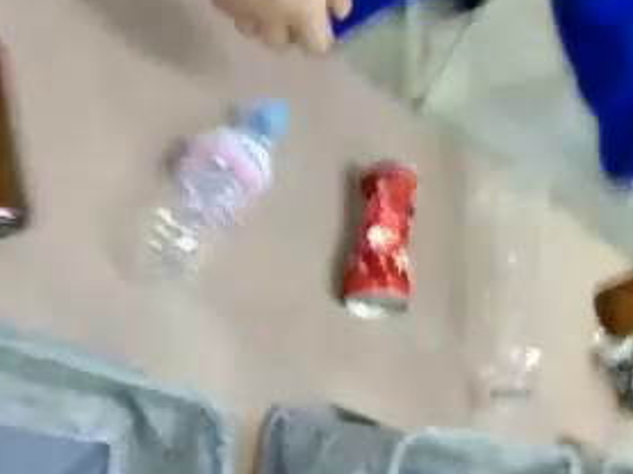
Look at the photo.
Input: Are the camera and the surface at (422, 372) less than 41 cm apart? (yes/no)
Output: No.
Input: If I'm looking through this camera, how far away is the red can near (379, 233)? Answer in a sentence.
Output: The depth is 66.3 cm.
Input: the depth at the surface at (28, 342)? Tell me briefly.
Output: 36.8 cm or so.
